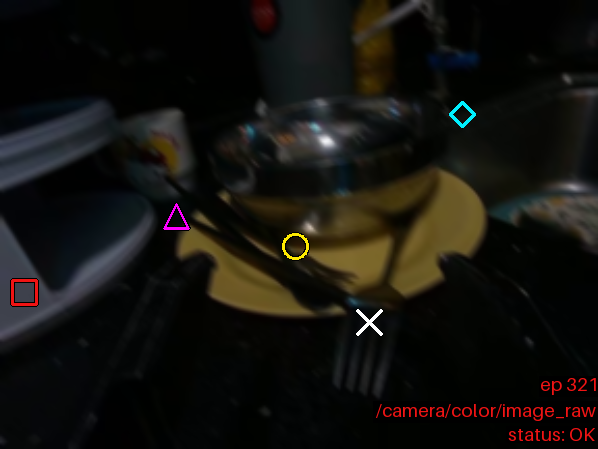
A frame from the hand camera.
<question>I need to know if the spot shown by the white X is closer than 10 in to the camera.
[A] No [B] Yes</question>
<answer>[B] Yes</answer>
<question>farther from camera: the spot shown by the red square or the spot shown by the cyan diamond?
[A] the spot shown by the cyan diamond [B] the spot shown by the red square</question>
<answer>[A] the spot shown by the cyan diamond</answer>
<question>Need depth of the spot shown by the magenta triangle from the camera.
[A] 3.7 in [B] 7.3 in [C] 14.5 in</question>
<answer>[C] 14.5 in</answer>
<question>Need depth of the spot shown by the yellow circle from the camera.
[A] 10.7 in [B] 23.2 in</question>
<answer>[A] 10.7 in</answer>
